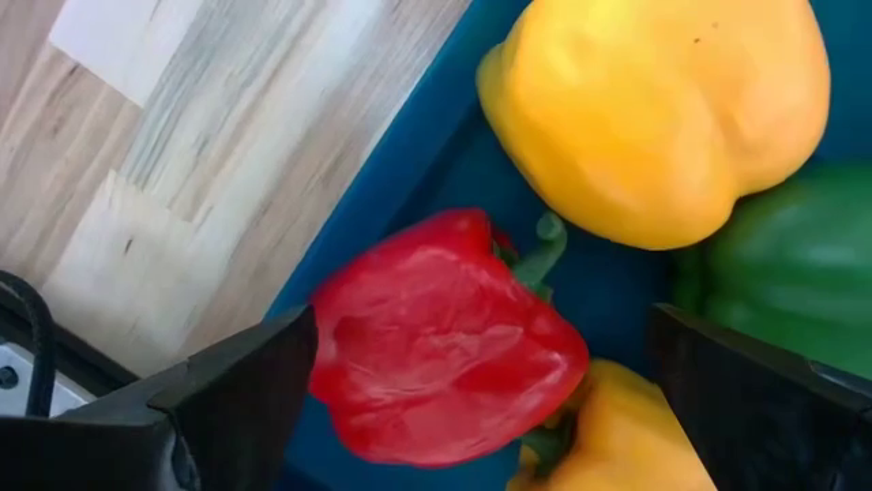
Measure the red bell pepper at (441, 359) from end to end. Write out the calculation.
Physical span ≈ 6.6 cm
Edges: (371, 249), (498, 448)
Apparent span = √((498 - 371)² + (448 - 249)²) = 236 px
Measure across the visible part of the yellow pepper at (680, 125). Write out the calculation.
Physical span ≈ 8.1 cm
Edges: (491, 125), (824, 125)
Apparent span = 824 - 491 = 333 px
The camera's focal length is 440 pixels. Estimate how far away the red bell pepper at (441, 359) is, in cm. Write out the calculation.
Depth = focal length · physical span / apparent span = 440 · 6.6 / 236 = 12.3 cm
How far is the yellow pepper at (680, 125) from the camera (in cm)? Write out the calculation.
Depth = focal length · physical span / apparent span = 440 · 8.1 / 333 = 10.7 cm
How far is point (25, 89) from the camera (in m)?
0.18
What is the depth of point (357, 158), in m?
0.18
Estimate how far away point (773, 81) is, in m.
0.10
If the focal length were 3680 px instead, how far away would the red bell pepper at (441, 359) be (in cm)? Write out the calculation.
Depth = focal length · physical span / apparent span = 3680 · 6.6 / 236 = 102.9 cm
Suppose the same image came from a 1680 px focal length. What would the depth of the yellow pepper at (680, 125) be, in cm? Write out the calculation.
Depth = focal length · physical span / apparent span = 1680 · 8.1 / 333 = 40.9 cm
